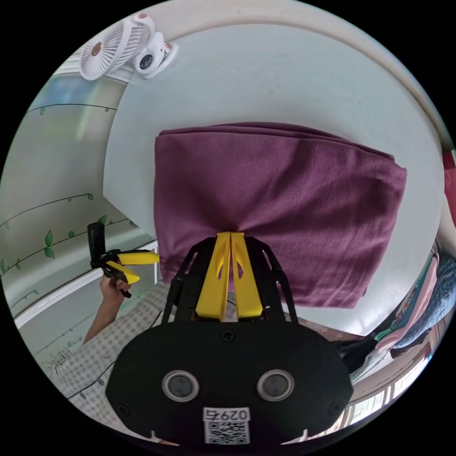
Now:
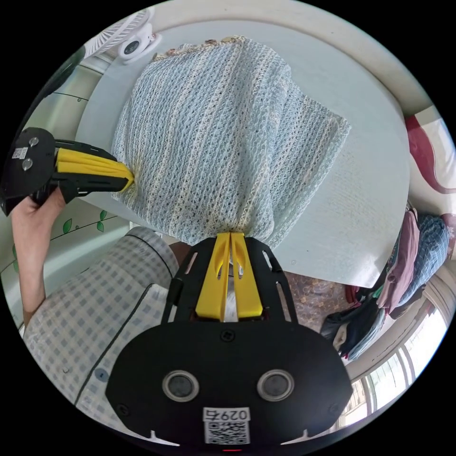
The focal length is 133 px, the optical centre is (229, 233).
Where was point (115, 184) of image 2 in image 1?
moved
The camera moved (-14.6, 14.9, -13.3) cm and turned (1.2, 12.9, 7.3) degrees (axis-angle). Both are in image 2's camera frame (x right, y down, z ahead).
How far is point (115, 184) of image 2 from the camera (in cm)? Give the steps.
Same point in image 1: it moved, so can't triangulate
Depth by eye ≈ 19.5 cm
